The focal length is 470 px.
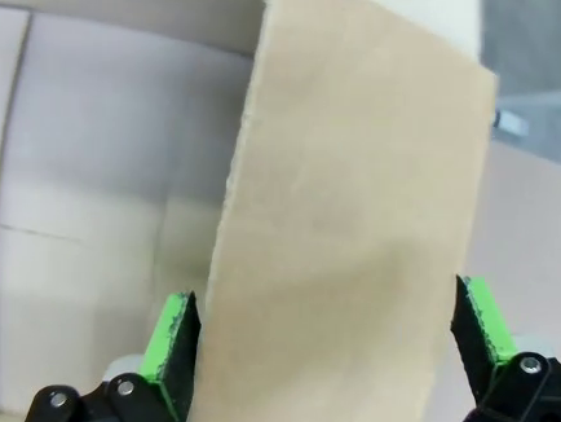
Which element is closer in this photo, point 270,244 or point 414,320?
point 270,244

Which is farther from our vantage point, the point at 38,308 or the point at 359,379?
the point at 38,308

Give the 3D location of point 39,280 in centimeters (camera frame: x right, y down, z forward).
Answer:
(-13.8, 4.0, 24.4)

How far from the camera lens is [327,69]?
14.0cm

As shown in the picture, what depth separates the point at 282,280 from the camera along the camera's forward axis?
142 mm

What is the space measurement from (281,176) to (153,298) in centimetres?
15.7

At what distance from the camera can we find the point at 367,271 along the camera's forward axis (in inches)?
6.28

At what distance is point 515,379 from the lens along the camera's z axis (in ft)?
0.290

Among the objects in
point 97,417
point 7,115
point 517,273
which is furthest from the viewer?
point 517,273

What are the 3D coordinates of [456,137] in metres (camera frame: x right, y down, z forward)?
(0.072, -0.030, 0.181)

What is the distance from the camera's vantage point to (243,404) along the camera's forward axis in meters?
0.142

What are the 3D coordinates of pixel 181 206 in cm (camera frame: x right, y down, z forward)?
(-5.6, -0.2, 26.0)

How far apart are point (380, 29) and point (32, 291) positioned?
0.228m

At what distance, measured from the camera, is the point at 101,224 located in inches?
9.84

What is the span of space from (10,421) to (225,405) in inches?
8.13

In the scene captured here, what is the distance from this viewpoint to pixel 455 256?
0.186 metres

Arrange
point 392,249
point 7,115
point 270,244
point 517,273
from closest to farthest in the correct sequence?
point 270,244, point 392,249, point 7,115, point 517,273

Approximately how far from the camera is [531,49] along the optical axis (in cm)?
128.4

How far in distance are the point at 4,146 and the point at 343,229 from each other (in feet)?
0.638

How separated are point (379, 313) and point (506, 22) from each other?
4.622 feet

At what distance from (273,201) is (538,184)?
287mm

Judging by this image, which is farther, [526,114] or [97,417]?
[526,114]

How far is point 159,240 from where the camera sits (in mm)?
259
